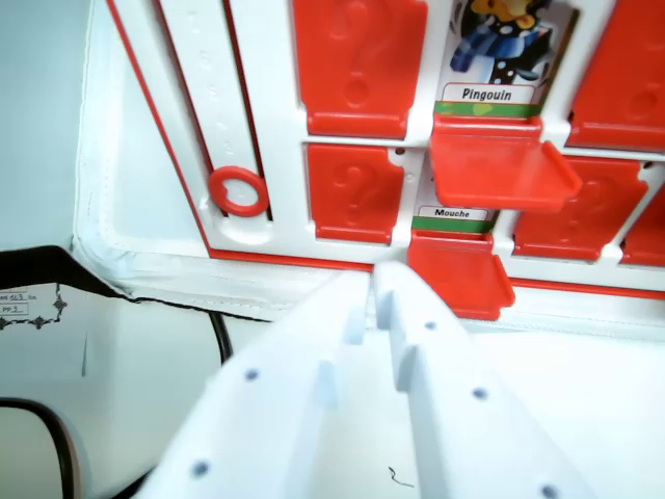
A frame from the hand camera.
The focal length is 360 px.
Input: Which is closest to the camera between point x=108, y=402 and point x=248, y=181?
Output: point x=248, y=181
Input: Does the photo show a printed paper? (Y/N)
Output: Y
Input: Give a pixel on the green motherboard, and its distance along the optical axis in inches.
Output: not in frame
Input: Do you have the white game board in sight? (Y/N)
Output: Y
